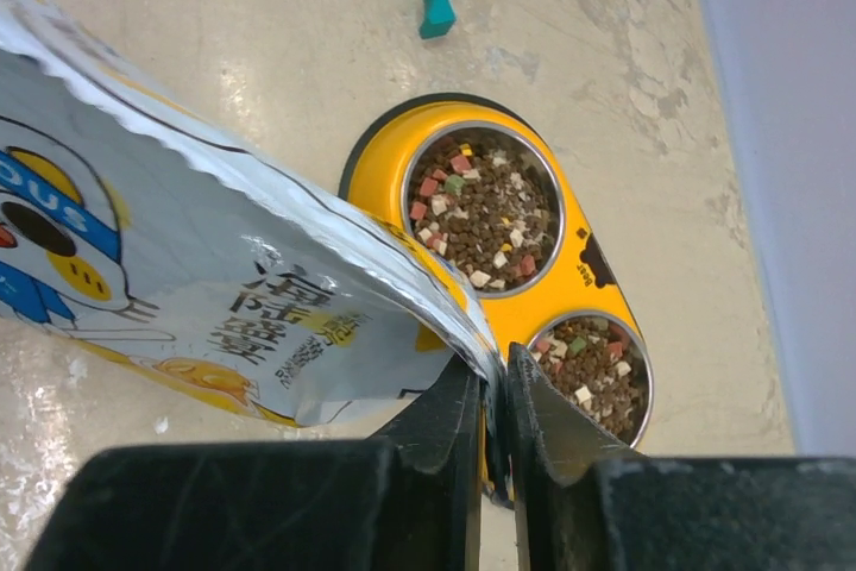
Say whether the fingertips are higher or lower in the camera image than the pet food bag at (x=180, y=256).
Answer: lower
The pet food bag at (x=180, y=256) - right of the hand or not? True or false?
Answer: false
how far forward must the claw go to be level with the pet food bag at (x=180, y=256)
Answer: 0.022 m
